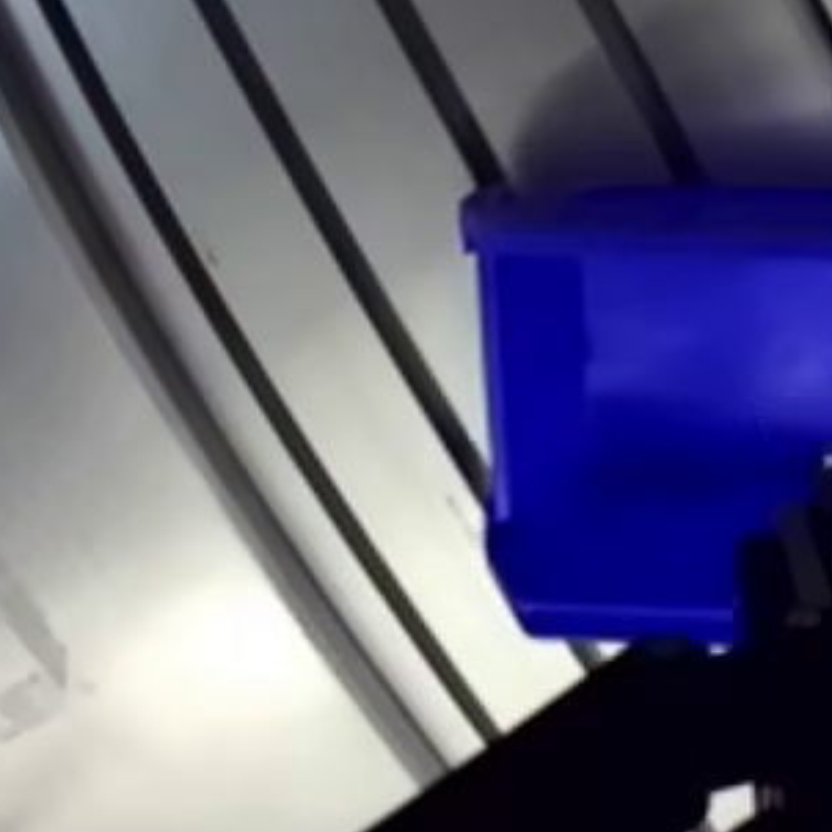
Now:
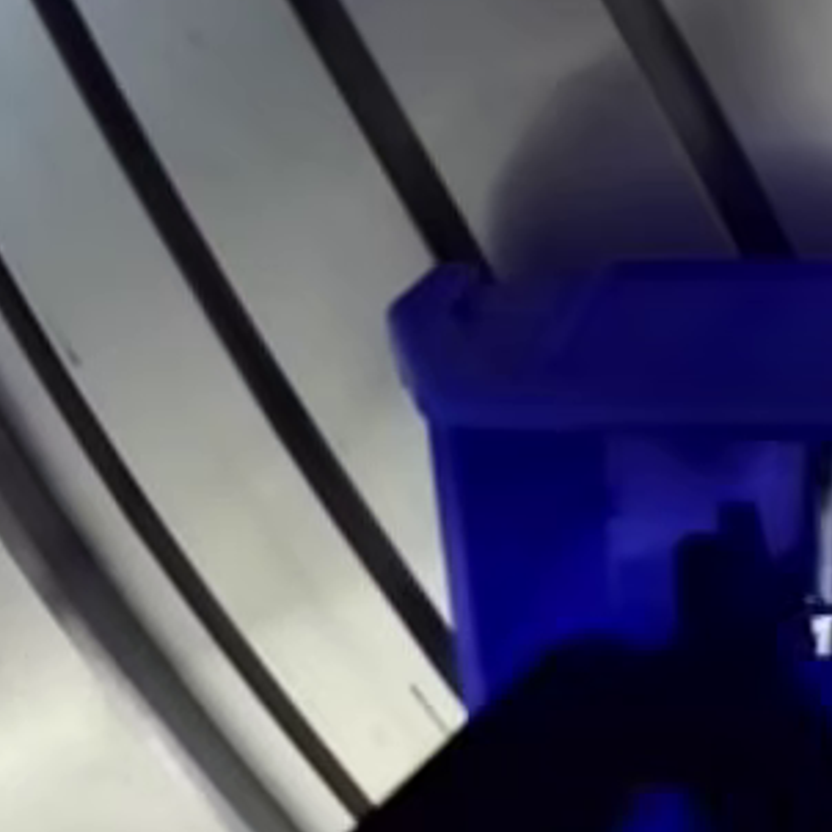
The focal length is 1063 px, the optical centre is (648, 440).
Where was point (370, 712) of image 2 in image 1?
[409, 512]
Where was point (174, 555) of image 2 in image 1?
[272, 401]
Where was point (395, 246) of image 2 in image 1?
[448, 175]
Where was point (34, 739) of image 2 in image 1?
[143, 557]
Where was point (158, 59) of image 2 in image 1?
[289, 48]
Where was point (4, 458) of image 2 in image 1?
[146, 330]
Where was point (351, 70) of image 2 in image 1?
[422, 60]
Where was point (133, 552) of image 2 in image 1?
[241, 399]
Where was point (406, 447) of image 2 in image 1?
[451, 311]
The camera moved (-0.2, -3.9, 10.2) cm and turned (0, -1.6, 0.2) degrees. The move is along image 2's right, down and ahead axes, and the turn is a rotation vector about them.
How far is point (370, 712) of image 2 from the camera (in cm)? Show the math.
In image 1: (409, 512)
Lens distortion: too large to triangulate
Depth by eye ≈ 23.6 cm
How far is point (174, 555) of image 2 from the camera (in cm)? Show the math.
In image 1: (272, 401)
Lens distortion: too large to triangulate
Depth by eye ≈ 23.0 cm
